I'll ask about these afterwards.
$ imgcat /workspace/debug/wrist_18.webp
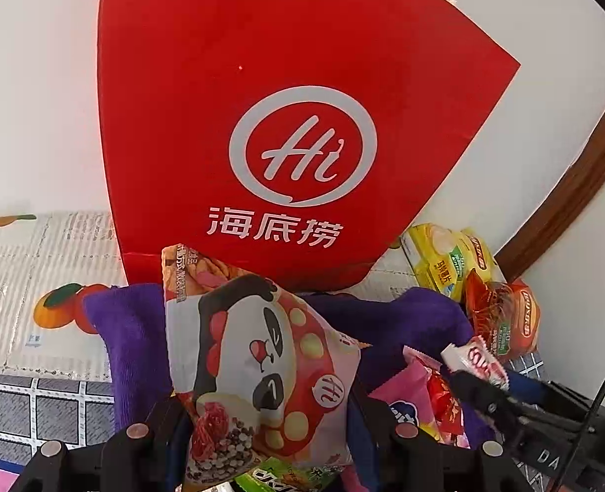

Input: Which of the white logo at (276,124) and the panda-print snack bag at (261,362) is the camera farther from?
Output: The white logo
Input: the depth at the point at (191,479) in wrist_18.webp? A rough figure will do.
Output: 3 in
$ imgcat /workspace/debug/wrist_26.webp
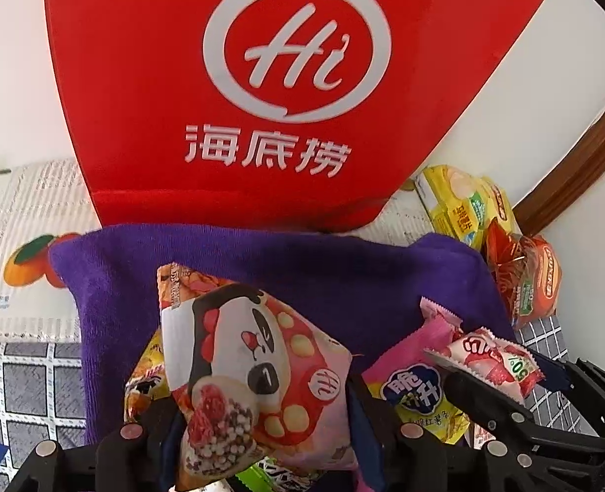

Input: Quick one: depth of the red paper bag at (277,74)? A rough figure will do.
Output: 5 in
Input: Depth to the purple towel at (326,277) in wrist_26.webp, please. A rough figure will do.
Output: 9 in
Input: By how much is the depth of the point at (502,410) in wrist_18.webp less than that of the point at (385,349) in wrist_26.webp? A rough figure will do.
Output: 3 in
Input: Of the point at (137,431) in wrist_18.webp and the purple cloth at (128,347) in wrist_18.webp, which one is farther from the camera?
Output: The purple cloth at (128,347) in wrist_18.webp
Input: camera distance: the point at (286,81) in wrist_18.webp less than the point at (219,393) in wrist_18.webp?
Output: No
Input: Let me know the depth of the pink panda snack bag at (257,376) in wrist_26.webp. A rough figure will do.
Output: 3 in
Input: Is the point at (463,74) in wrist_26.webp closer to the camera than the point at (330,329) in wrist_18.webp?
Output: No
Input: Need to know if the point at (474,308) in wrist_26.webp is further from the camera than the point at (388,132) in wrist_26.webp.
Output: Yes
